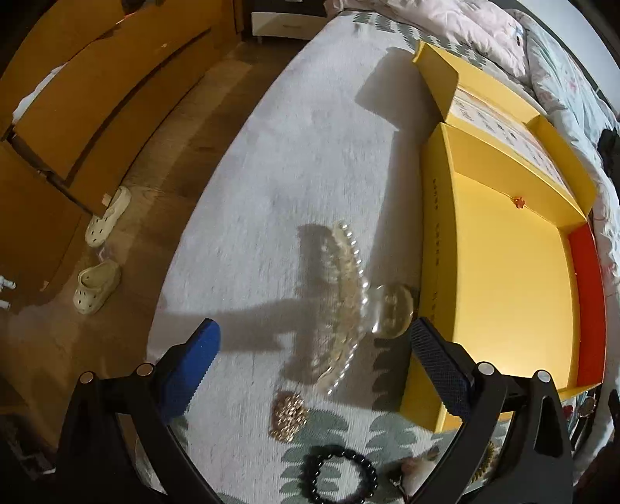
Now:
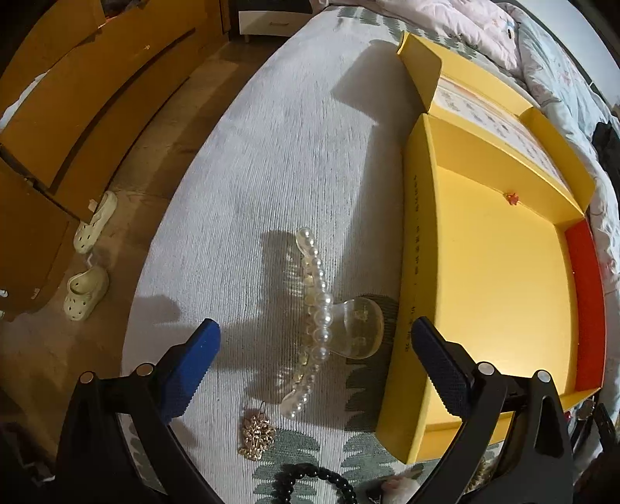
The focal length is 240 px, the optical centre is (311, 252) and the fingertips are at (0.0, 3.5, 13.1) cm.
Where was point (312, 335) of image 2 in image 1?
[351, 315]
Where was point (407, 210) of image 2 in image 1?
[426, 209]
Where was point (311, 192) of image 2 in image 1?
[344, 189]
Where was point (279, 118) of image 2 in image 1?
[308, 120]
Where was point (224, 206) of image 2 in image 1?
[261, 199]
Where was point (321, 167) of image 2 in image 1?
[351, 167]
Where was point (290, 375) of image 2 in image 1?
[324, 355]
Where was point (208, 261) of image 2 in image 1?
[245, 250]
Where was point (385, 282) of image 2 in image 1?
[410, 272]
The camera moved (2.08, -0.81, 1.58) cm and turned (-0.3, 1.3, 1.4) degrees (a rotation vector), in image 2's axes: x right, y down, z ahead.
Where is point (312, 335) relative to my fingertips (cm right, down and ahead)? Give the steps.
In image 1: (351, 315)
Lens distortion: small
Corrected for the turn = (351, 315) rotated by (0.3, -1.3, -1.4) degrees = (347, 313)
Disparity in x = 347 − 312 = 35 px
Pixels from centre = 347 − 311 = 36 px
Depth = (focal length × move right − pixels from centre × move ahead) ÷ disparity = (240 × 2.08 − 36 × 1.58) ÷ 35 = (499.2 − 56.88) ÷ 35 = 442.32 ÷ 35 = 12.6 cm
Right of the camera ≈ 0.1 cm
Down from the camera ≈ 4.5 cm
From the fingertips = (right, down, depth) − fingertips = (0.1, 4.5, 12.6) − (0.0, 3.5, 13.1) = (0.1, 1.0, -0.5) cm
Would closing now pinch that exact spot? yes
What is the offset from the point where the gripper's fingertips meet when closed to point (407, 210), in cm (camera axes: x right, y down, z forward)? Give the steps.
In image 1: (426, 209)
Lens distortion: too large to triangulate
Estimated depth ≈ 17.6 cm
Right of the camera ≈ 7.5 cm
Down from the camera ≈ -3.3 cm
From the fingertips = (right, down, depth) − fingertips = (7.5, -3.3, 17.6) − (0.0, 3.5, 13.1) = (7.5, -6.8, 4.5) cm
Would closing now pinch that exact spot? no
